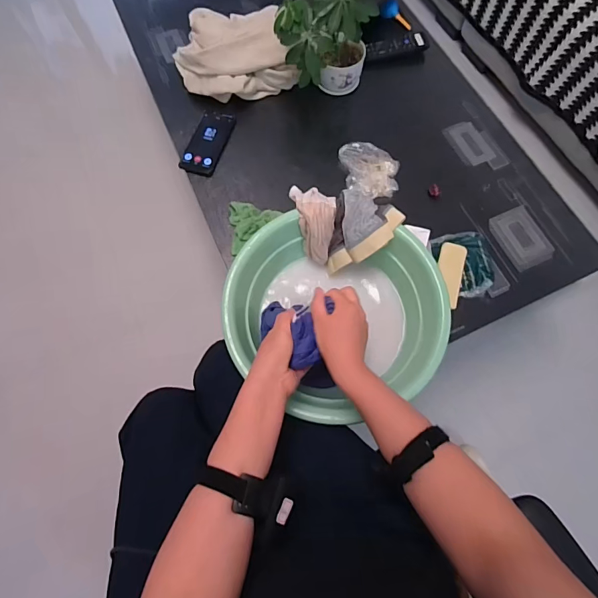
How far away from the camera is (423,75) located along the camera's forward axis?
3.133 feet

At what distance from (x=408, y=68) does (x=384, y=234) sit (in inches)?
23.34

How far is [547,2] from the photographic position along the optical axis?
1.096 m

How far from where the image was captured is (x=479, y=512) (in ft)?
1.220

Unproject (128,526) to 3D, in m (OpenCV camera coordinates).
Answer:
(-0.242, 0.322, 0.580)

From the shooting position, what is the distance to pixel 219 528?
376mm

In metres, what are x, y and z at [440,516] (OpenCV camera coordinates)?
(0.137, 0.209, 0.391)

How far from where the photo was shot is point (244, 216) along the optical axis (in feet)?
2.536

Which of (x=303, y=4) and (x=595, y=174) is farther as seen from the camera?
(x=595, y=174)

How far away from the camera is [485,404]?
209.6cm

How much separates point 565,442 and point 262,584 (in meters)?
1.940

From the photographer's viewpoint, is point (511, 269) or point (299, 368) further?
point (511, 269)

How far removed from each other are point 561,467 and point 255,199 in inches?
80.22

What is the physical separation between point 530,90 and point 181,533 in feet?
5.058

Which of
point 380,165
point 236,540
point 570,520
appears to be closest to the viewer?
point 236,540

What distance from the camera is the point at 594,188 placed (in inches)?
49.68

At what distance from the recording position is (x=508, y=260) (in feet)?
2.561

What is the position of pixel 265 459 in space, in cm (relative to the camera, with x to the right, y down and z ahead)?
(-3.6, 17.0, 42.9)

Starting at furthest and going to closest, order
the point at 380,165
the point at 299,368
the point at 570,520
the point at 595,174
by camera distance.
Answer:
the point at 570,520, the point at 595,174, the point at 380,165, the point at 299,368

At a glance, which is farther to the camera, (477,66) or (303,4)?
(477,66)

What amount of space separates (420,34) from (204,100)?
54.4 centimetres

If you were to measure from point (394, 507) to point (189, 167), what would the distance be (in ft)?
2.378

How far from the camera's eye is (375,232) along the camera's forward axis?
64.2 centimetres
